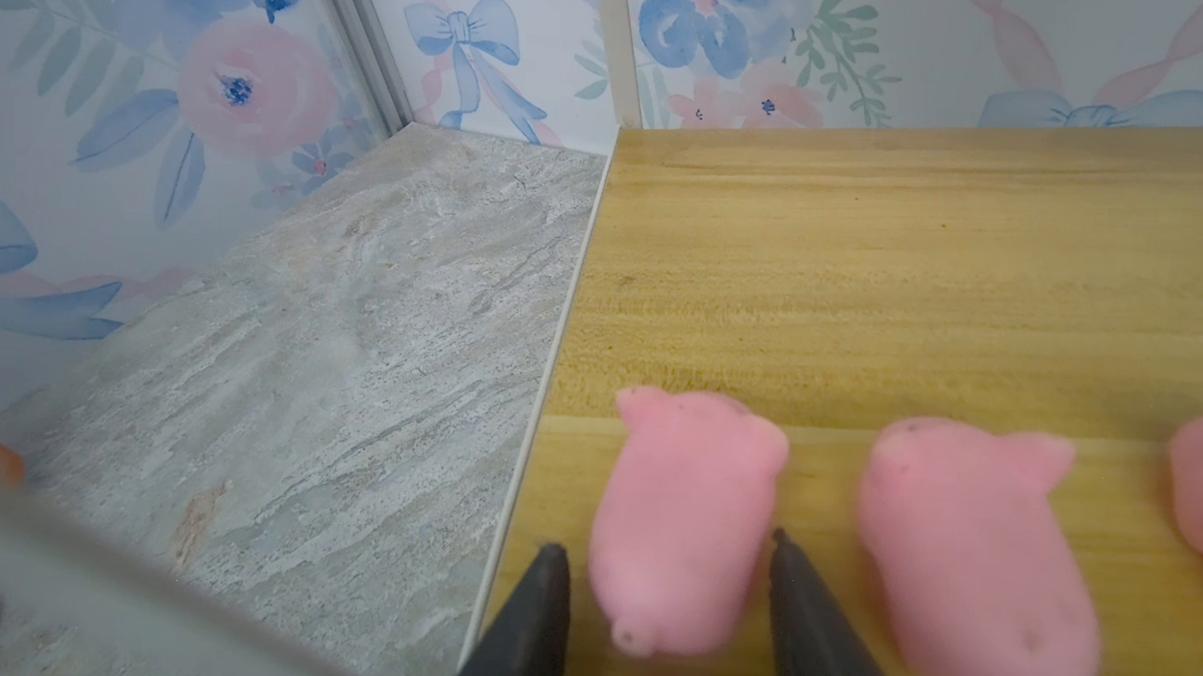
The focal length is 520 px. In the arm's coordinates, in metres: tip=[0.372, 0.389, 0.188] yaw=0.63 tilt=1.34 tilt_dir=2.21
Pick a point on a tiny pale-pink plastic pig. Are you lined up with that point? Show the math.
Tiny pale-pink plastic pig: pixel (985, 591)
Spot straight below the gripper: (663, 572)
Offset right in the picture ≈ 0.047 m
Offset up in the picture ≈ -0.010 m
Picture right, in the arm's axes = (cos(yaw), sin(yaw)) = (cos(0.63), sin(0.63)) = (0.808, 0.589)
Picture up, in the arm's axes = (-sin(yaw), cos(yaw)) = (-0.589, 0.808)
Move = offset right · picture right + offset up · picture up = 0.047 · (0.808, 0.589) + (-0.010) · (-0.589, 0.808) = (0.044, 0.020) m
Goal = tip + move = (0.372, 0.389) + (0.044, 0.020) = (0.416, 0.409) m
Distance to move = √(0.044² + 0.020²) = 0.048 m
Lined up (within 0.02 m)? 0.048 ≥ 0.02, so no
